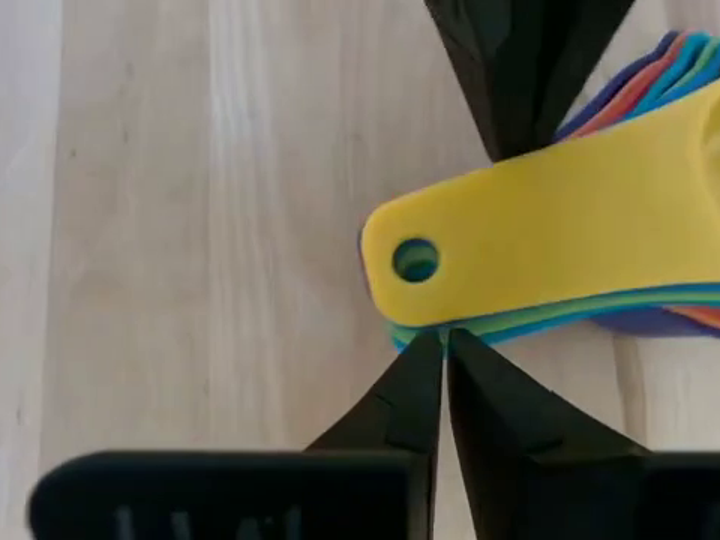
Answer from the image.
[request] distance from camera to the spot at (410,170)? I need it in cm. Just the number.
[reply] 17.4
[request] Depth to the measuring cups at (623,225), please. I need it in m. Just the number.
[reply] 0.102
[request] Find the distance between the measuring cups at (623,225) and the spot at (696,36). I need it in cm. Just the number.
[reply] 6.1
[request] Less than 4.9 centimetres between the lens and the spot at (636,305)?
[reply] No
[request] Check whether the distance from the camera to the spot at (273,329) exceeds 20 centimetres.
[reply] No
